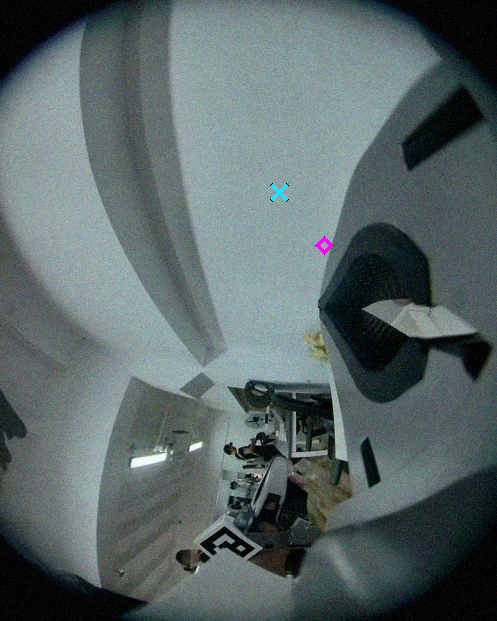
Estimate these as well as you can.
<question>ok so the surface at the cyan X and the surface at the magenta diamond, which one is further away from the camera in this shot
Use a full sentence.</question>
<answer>Comparing the surface at the cyan X with the surface at the magenta diamond, the object at greater depth is the surface at the magenta diamond.</answer>
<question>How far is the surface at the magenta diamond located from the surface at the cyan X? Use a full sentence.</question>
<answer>The straight-line distance between the surface at the magenta diamond and the surface at the cyan X is 21.2 cm.</answer>
